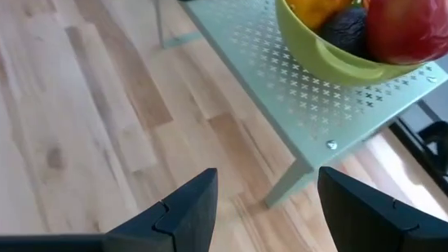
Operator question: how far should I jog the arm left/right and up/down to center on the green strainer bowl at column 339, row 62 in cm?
5.6cm to the right, then 3.5cm up
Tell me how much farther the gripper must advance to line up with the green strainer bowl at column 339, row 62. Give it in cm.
10.2cm
